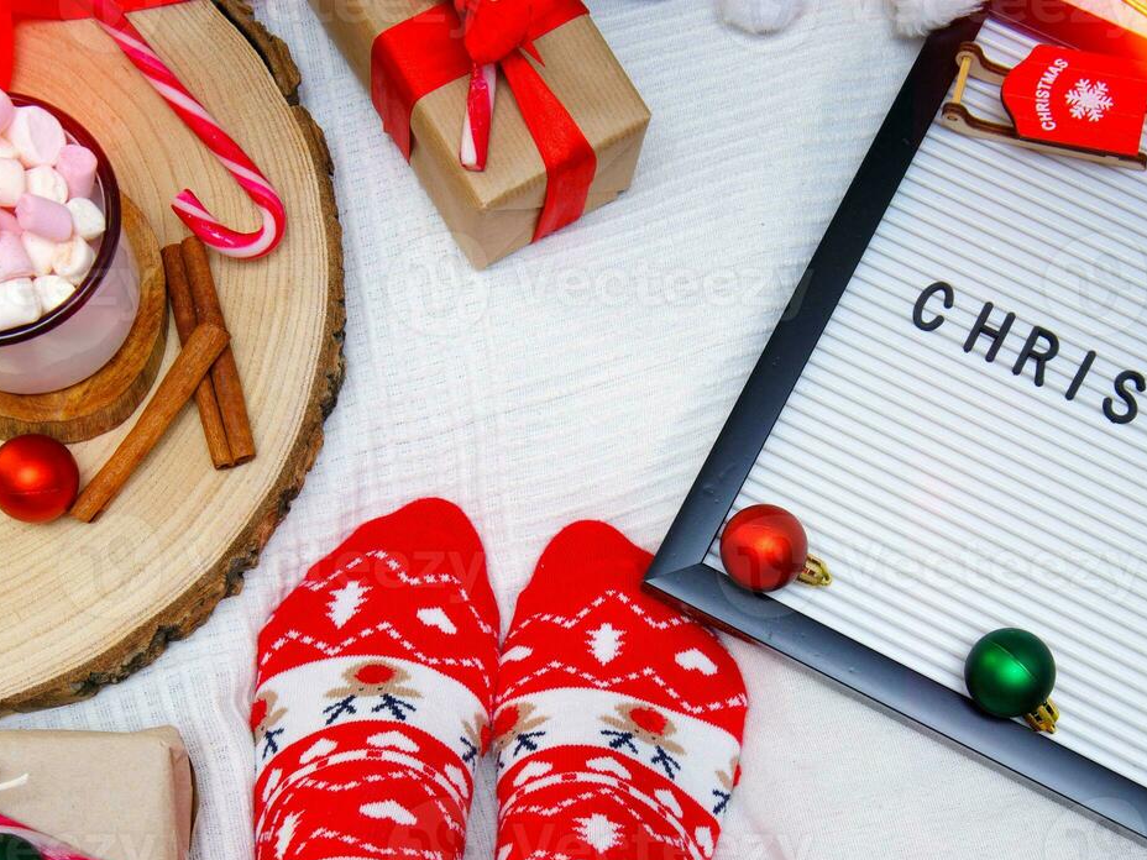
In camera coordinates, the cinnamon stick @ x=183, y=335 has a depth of 54.1 cm.
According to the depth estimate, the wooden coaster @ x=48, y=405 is 52.4 cm from the camera.
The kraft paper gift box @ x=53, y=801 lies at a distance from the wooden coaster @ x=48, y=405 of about 14.9 cm.
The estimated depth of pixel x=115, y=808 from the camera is 55.5 cm.
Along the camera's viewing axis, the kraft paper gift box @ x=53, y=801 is 55.1 cm out.
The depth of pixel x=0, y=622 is 53.3 cm.
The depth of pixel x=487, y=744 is 65.3 cm.
